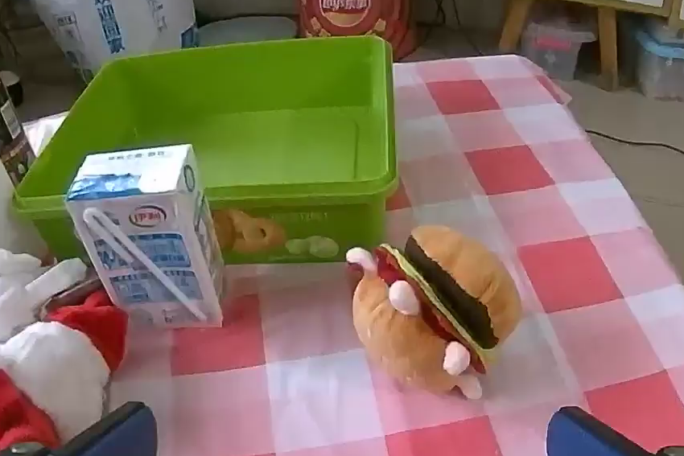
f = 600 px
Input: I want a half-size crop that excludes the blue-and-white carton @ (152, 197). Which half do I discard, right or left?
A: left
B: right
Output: A
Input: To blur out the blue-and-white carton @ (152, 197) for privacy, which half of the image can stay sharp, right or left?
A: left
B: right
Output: B
